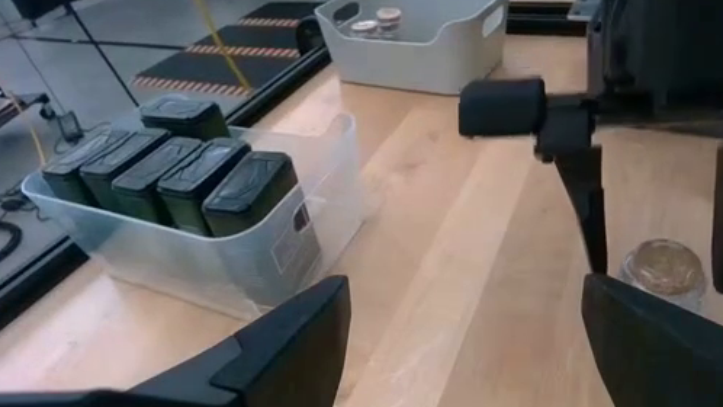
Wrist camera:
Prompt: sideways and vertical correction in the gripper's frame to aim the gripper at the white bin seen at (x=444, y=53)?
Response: 1.5 cm right and 5.1 cm up.

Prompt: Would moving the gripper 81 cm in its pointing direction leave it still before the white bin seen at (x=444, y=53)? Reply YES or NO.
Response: NO.

